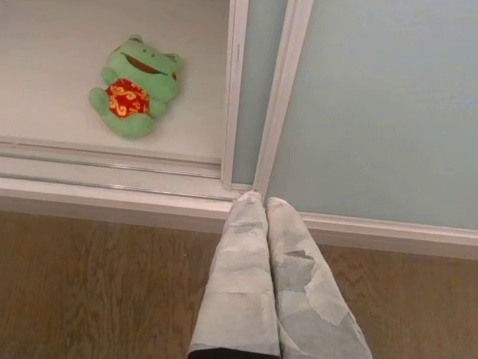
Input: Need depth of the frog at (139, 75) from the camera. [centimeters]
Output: 70.7 cm.
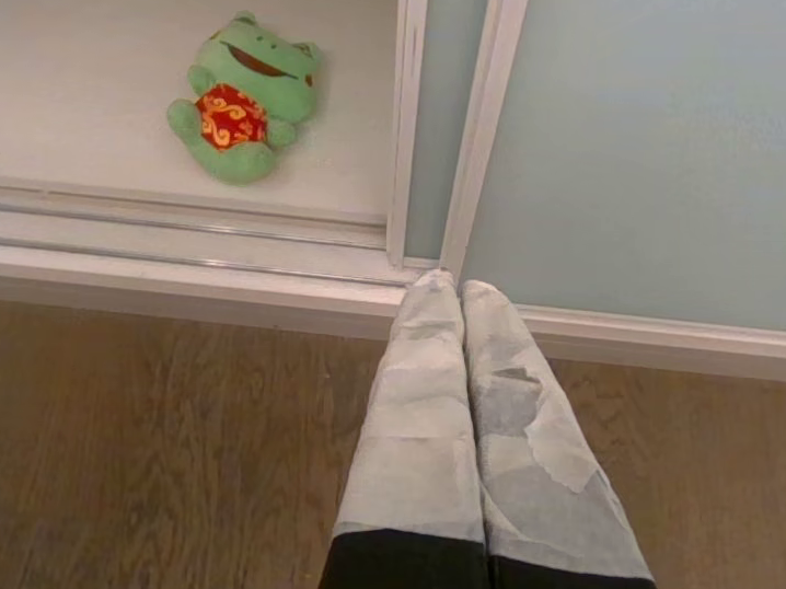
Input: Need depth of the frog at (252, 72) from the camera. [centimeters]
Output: 70.8 cm.
